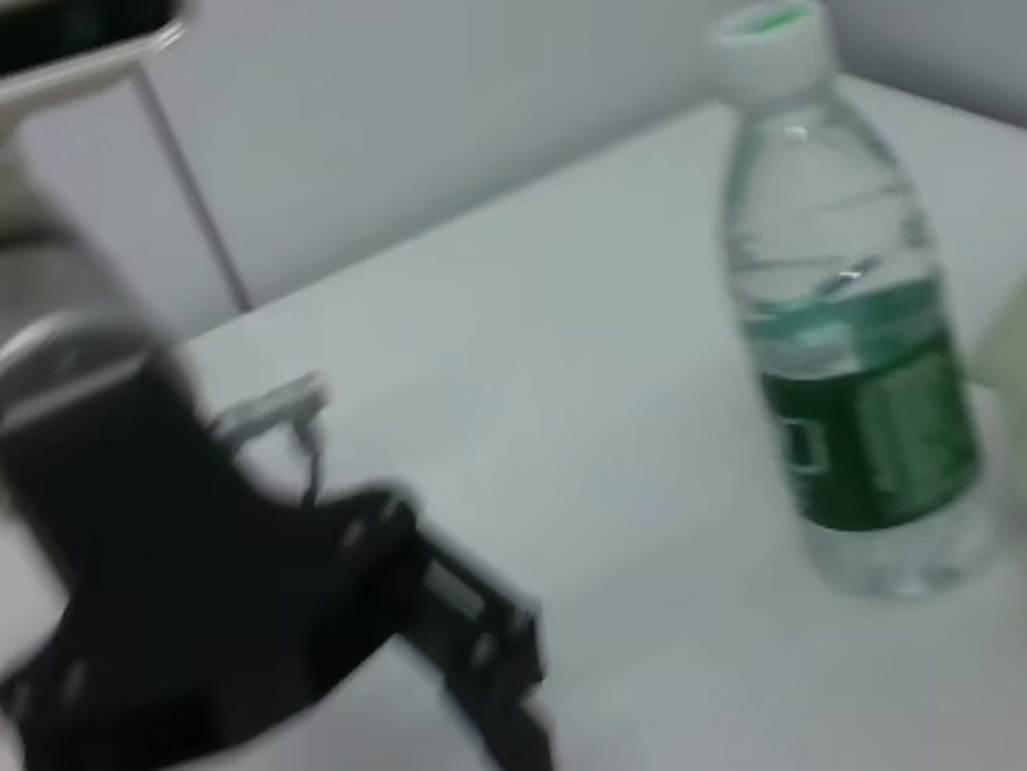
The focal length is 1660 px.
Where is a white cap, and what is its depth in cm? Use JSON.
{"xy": [775, 48], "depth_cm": 43.3}
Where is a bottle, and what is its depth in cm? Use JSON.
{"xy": [835, 282], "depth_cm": 45.2}
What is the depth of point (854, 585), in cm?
50.4
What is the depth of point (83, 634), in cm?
35.0
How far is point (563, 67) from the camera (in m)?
0.908
